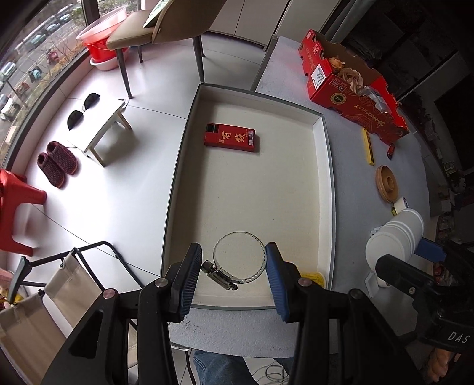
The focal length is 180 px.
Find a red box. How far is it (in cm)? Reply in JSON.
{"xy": [230, 137], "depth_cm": 23.1}
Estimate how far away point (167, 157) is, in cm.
76.9
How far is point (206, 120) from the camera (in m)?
0.243
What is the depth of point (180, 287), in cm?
7.4
